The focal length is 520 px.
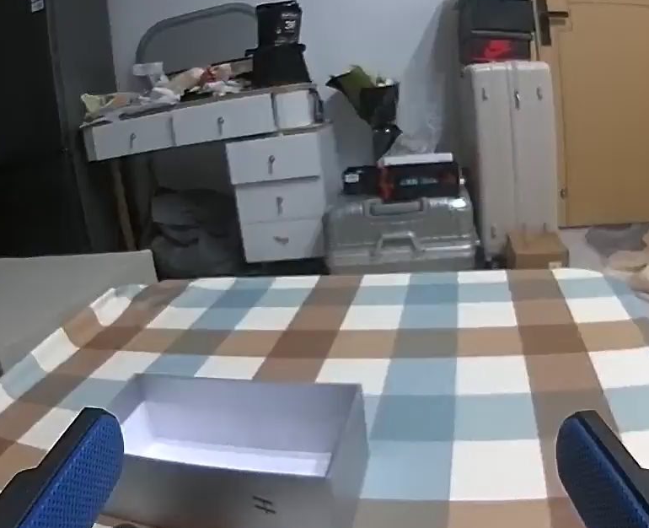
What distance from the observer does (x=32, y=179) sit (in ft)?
6.506

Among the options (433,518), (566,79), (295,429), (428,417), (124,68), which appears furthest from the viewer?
(124,68)

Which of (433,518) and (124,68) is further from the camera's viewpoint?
(124,68)

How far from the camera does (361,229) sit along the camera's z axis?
5.269 ft

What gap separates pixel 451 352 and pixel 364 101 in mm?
1619

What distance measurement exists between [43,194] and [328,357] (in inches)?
77.17

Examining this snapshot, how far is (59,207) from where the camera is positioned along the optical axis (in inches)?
78.69

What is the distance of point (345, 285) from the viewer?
2.264 feet

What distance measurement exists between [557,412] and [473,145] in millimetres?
1487

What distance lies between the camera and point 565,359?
43.7cm

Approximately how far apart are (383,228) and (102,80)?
60.12 inches

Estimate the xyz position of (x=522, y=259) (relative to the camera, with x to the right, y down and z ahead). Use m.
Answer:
(0.593, -0.014, 1.485)

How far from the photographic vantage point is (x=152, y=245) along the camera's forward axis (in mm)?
2108

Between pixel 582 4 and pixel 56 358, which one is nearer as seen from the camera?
pixel 56 358

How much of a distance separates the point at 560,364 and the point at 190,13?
2209 mm

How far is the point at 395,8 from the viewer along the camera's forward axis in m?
1.995

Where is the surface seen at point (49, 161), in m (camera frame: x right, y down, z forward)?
(-1.156, -0.426, 1.934)

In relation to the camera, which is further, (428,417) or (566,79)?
(566,79)

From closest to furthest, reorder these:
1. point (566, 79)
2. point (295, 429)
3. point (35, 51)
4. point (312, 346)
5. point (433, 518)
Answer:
point (433, 518) < point (295, 429) < point (312, 346) < point (35, 51) < point (566, 79)

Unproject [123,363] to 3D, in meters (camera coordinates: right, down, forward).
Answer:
(-0.225, 0.111, 0.545)

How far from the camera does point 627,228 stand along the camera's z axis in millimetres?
2087

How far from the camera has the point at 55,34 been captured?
5.825 feet

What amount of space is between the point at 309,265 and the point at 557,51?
1402 millimetres
